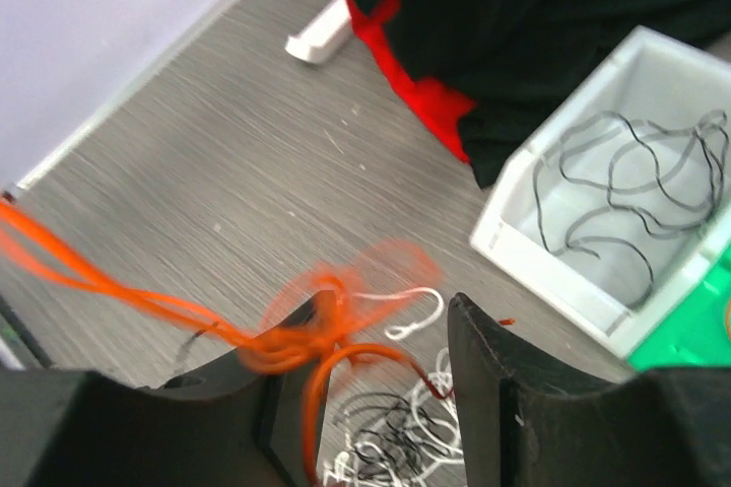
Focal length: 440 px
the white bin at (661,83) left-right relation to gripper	right
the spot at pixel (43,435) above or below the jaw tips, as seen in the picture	below
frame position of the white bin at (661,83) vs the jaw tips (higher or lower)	higher
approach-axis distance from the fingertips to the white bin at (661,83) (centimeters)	19.2
